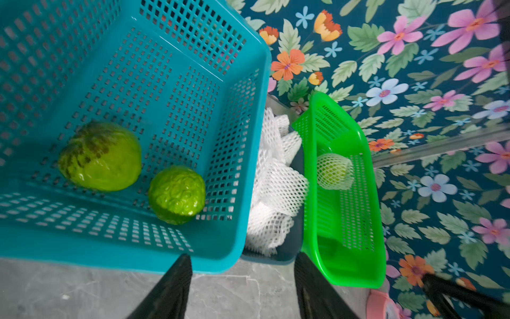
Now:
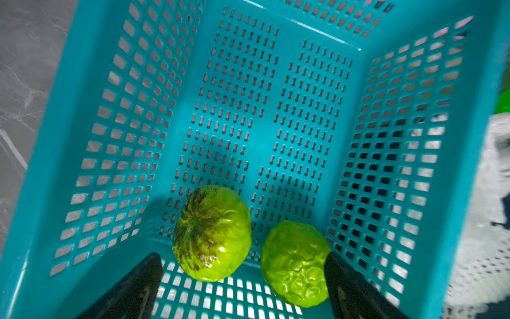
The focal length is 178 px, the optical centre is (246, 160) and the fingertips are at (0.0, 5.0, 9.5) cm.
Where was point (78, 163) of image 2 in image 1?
out of view
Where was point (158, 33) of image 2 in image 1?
[71, 15]
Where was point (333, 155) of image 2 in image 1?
[209, 136]
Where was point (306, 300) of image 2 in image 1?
[182, 203]
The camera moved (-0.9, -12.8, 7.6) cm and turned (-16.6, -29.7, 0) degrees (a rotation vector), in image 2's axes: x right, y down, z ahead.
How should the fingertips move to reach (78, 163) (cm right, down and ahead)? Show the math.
Same point in image 1: out of view, so can't triangulate
Depth ≈ 11.0 cm
Right of the camera = (x - centre x) * depth / focal length = (78 - 246) * 11.0 / 178 = -10.4 cm
Down from the camera = (y - centre y) * depth / focal length = (163 - 160) * 11.0 / 178 = 0.2 cm
Offset = (right, down, depth) - fingertips = (-10.4, 0.2, 11.0) - (0.0, 5.0, 9.5) = (-10.4, -4.8, 1.5) cm
If I closed now, would that point be between the fingertips? no
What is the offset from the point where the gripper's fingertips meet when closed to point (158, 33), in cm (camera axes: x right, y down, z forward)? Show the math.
Same point in image 1: (71, 15)
Lens distortion: small, but non-square pixels can throw off triangulation
Depth ≈ 14.4 cm
Right of the camera ≈ -7.1 cm
Down from the camera ≈ -9.6 cm
Offset = (right, down, depth) - fingertips = (-7.1, -9.6, 14.4) - (0.0, 5.0, 9.5) = (-7.1, -14.6, 4.9) cm
If I closed now, would that point be between the fingertips? no
